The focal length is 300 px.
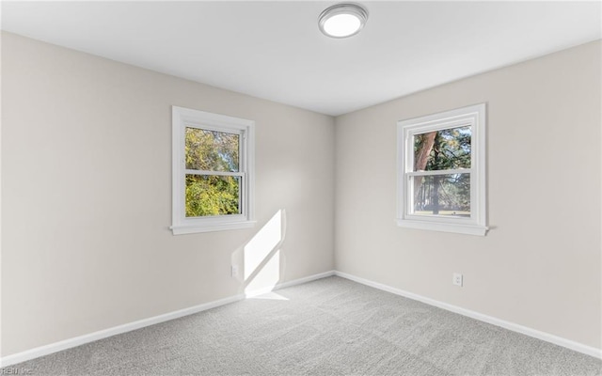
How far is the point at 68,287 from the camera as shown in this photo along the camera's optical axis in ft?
7.88

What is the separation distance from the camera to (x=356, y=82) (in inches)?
124

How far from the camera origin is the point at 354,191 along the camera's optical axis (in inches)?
166

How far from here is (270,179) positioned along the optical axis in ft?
12.4

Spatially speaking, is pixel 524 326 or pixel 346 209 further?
pixel 346 209

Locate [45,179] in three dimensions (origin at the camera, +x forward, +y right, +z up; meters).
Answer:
(2.31, -2.00, 0.07)

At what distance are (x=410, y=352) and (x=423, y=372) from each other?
0.26 m

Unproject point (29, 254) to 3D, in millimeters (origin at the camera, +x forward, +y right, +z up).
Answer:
(2248, -2063, -504)

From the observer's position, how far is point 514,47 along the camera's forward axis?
2.38m

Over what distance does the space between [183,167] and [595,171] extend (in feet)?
11.7

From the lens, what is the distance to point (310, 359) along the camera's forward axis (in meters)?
2.25

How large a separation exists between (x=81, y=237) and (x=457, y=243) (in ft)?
11.6

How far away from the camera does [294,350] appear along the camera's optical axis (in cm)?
238

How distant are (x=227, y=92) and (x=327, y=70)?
122 centimetres

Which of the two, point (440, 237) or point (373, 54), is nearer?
point (373, 54)

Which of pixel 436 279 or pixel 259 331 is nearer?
pixel 259 331

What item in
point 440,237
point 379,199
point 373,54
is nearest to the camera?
point 373,54

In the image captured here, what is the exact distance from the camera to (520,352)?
2.32m

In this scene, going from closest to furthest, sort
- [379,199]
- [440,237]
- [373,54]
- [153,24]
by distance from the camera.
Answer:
[153,24], [373,54], [440,237], [379,199]

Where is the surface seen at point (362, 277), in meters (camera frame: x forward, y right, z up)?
(4.08, 0.85, -1.24)

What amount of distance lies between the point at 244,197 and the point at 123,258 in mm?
1387

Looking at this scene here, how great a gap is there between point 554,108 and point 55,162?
4.11m

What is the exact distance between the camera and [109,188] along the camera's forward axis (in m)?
2.61
